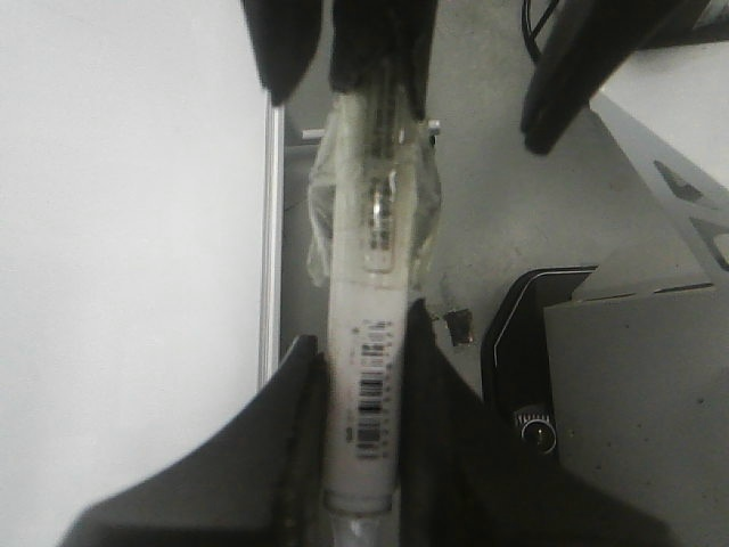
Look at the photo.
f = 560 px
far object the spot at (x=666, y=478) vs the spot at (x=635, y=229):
the spot at (x=635, y=229)
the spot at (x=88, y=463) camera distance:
29.6 centimetres
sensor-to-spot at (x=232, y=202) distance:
39.6 centimetres
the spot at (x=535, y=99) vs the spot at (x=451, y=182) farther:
the spot at (x=451, y=182)
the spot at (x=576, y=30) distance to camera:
9.8 centimetres
